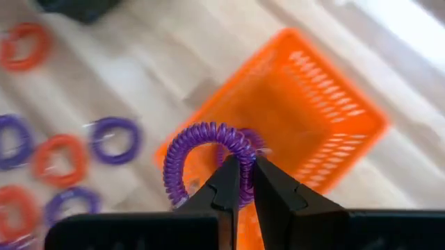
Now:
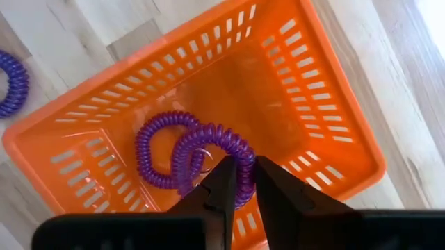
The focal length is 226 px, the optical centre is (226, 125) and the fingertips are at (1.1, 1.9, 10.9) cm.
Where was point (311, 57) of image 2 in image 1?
[316, 67]
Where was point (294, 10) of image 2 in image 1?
[295, 46]
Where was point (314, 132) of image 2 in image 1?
[335, 118]
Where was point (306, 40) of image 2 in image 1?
[311, 60]
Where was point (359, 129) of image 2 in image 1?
[367, 105]
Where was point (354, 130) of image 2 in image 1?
[364, 106]
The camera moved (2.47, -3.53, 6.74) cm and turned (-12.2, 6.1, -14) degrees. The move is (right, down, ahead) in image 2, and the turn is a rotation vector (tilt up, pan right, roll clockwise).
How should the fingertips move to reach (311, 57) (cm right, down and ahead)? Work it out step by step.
Same point in image 1: (316, 67)
Lens distortion: small
Corrected for the turn = (316, 67) rotated by (12.2, -6.1, 14) degrees = (312, 38)
Disparity in y = 38 − 57 = -19 px
Pixels from centre = 38 − 125 = -87 px
Depth = (focal length × move down − pixels from centre × move ahead) / disparity = (226 × (-3.53) − (-87) × 6.74) / (-19) = (-797.78 − (-586.38)) / (-19) = -211.4 / (-19) = 11.1 cm
Right of the camera = (x − centre x) × depth / focal length = (311 − 226) × 11.1 / 226 = 4.2 cm
Down from the camera = (y − centre y) × depth / focal length = (57 − 125) × 11.1 / 226 = -3.3 cm
From the fingertips = (right, down, depth) − fingertips = (4.2, -3.3, 11.1) − (1.1, 1.9, 10.9) = (3.1, -5.2, 0.2) cm
Would the fingertips close on that exact spot? no
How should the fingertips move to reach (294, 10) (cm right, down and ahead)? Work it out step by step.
Same point in image 1: (295, 46)
Lens distortion: small
Corrected for the turn = (295, 46) rotated by (12.2, -6.1, 14) degrees = (299, 9)
Disparity in x = 299 − 294 = 5 px, too small to triangulate
Estimated depth ≈ 10.8 cm
Right of the camera = (x − centre x) × depth / focal length = (294 − 226) × 10.8 / 226 = 3.2 cm
Down from the camera = (y − centre y) × depth / focal length = (10 − 125) × 10.8 / 226 = -5.5 cm
From the fingertips = (right, down, depth) − fingertips = (3.2, -5.5, 10.8) − (1.1, 1.9, 10.9) = (2.1, -7.4, -0.1) cm
Would the fingertips close on that exact spot? no
